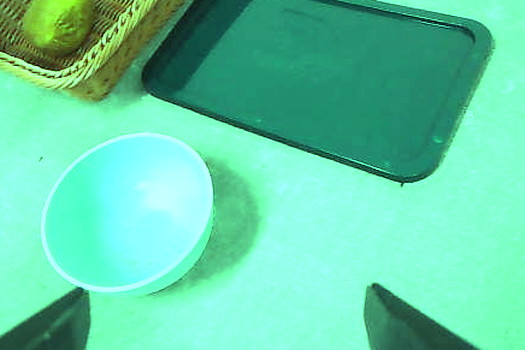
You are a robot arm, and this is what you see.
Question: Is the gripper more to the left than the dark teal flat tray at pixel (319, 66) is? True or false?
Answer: true

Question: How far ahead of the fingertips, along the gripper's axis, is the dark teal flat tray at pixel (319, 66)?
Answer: approx. 354 mm

